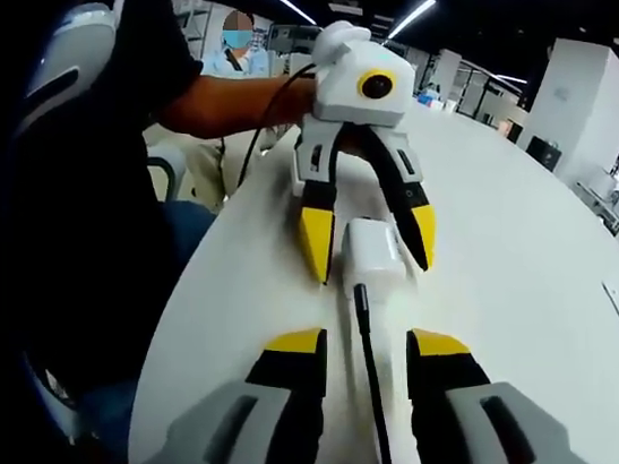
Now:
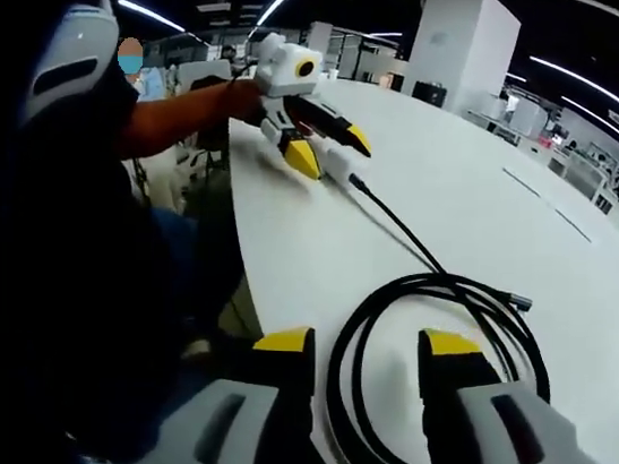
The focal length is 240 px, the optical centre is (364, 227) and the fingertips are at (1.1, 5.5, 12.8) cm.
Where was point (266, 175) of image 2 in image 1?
[282, 235]
